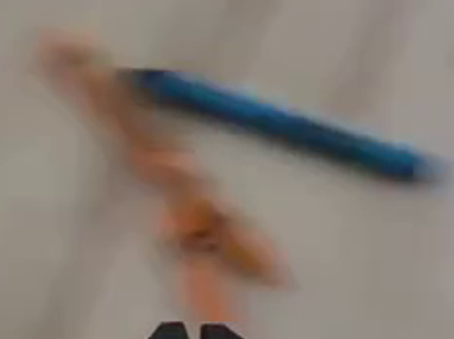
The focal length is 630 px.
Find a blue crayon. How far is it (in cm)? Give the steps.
Position in the image: (178, 90)
Opposite edges: (124, 73), (437, 175)
Size in pixels = √((437 - 124)² + (175 - 73)²) = 329 px
Actual size ≈ 9.6 cm
Depth = focal length × actual size / size in pixels = 630 × 9.6 / 329 = 18.4 cm
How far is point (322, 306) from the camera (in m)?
0.167
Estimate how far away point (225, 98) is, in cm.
17.9
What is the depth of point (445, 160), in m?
0.185
